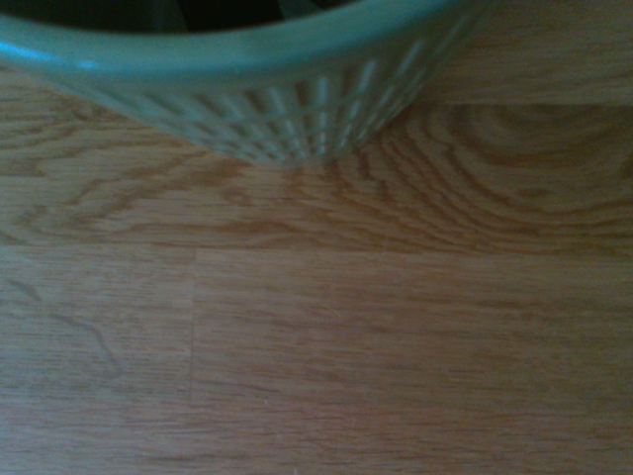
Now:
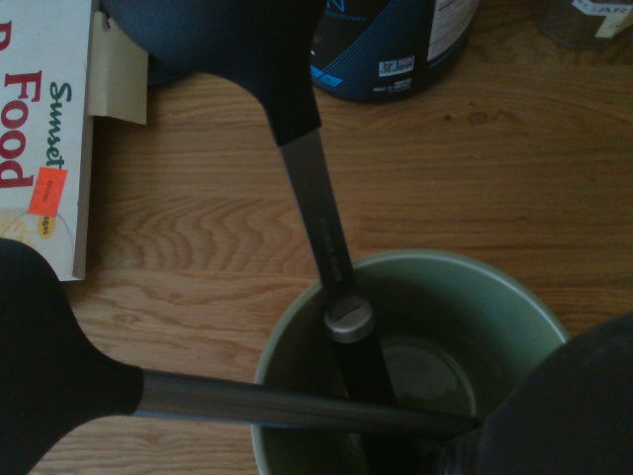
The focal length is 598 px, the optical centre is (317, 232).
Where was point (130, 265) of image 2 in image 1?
out of view
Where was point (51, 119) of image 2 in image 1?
out of view
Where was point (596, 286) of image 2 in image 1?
out of view
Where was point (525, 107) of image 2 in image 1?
out of view
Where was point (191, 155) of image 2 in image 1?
out of view
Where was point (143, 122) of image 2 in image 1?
out of view
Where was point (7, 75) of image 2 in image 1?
out of view
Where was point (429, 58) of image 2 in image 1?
out of view
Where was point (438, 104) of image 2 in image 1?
out of view
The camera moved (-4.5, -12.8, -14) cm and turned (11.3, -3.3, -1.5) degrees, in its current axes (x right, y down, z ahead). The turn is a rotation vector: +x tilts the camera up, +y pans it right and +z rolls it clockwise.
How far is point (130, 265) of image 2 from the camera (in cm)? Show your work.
In image 1: out of view, so can't triangulate
Depth ≈ 39.1 cm
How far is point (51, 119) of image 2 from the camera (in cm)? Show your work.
In image 1: out of view, so can't triangulate
Depth ≈ 38.2 cm
